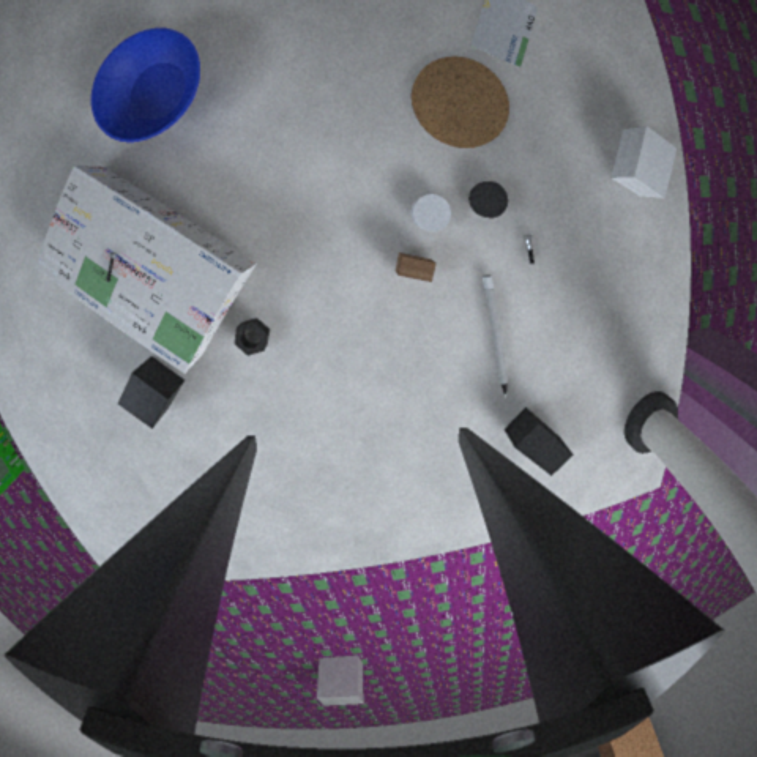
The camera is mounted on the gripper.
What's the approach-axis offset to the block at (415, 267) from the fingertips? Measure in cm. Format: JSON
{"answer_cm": 24.3}
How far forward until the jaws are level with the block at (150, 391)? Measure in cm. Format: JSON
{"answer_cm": 22.8}
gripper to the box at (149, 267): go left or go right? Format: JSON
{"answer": "left"}
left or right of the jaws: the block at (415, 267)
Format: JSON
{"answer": "right"}
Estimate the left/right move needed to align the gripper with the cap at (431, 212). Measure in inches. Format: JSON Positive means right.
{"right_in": 2.8}
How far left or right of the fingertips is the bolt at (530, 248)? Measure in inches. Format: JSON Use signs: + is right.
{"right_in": 7.0}
